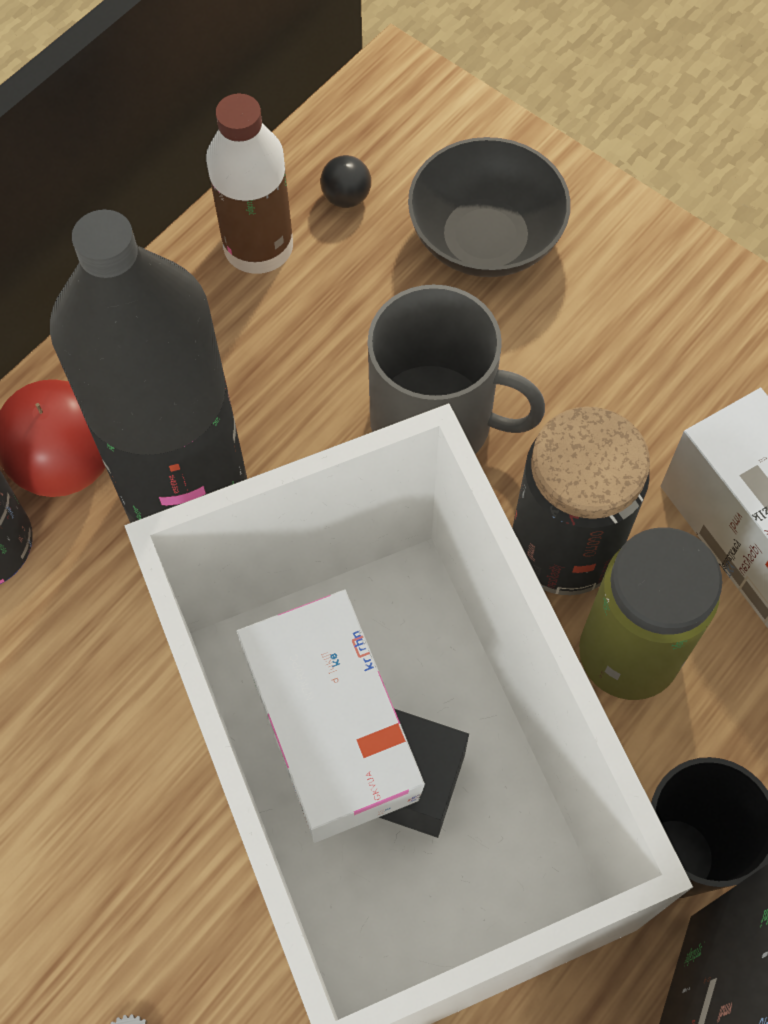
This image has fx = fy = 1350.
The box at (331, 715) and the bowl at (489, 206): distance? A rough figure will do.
0.48 meters.
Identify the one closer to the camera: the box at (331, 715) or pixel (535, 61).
The box at (331, 715).
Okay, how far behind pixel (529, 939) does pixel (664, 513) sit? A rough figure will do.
0.28 meters.
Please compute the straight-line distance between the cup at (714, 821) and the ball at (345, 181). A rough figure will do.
0.54 meters.
